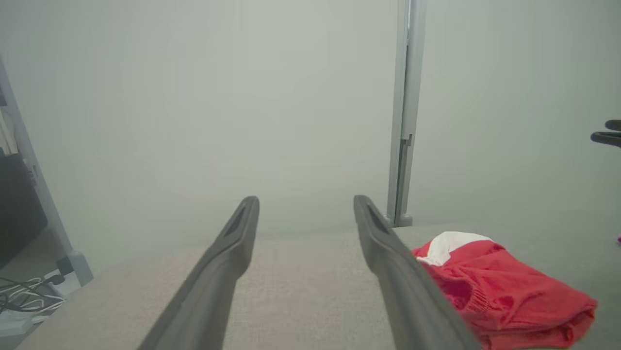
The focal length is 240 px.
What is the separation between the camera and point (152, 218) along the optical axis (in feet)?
2.057

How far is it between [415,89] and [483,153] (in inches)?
11.66

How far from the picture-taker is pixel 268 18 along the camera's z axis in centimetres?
54.0

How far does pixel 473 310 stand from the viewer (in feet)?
0.670

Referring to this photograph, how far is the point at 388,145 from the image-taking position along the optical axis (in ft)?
2.201

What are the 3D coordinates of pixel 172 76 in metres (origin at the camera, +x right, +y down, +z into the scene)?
(-0.312, -0.214, 0.538)

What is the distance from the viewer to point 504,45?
2.035ft

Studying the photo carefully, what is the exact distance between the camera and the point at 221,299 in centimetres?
6.6

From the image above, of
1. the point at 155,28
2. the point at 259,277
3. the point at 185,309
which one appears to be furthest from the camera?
the point at 155,28

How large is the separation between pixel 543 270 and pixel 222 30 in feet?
2.344

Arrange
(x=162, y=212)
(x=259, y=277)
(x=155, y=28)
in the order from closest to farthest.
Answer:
(x=259, y=277), (x=155, y=28), (x=162, y=212)

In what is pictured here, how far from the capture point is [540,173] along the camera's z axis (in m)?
0.736

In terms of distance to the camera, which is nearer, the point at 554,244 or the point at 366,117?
the point at 554,244

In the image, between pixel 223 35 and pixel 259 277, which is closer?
pixel 259 277

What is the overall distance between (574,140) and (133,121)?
1.257 metres

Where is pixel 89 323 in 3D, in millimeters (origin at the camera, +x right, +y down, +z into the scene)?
(-276, 192, 285)

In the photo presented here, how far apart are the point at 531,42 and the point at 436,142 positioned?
0.371m

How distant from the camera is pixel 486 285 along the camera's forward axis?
0.237m

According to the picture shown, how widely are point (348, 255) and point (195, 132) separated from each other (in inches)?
17.99

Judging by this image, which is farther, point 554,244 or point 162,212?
point 162,212

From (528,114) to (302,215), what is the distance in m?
0.728

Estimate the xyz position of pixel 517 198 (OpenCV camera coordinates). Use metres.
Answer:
(0.682, 0.091, 0.759)

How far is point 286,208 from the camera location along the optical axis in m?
0.677
